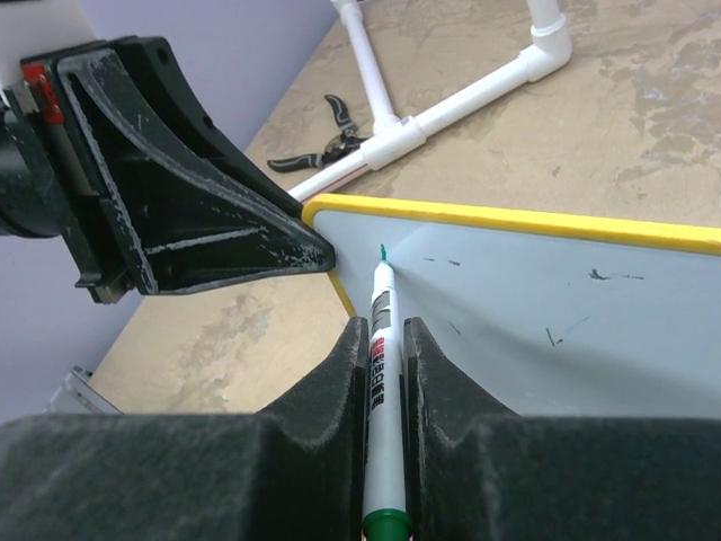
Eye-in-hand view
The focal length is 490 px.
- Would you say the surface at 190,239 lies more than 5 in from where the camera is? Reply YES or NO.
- YES
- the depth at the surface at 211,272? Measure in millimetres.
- Estimated at 230 mm.
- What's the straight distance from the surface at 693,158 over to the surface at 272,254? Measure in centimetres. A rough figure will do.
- 34 cm or so.
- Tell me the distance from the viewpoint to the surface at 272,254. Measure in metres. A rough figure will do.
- 0.22 m.
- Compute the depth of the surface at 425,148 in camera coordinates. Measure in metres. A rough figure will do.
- About 0.53 m from the camera.
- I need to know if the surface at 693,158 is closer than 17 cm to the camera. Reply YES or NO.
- NO
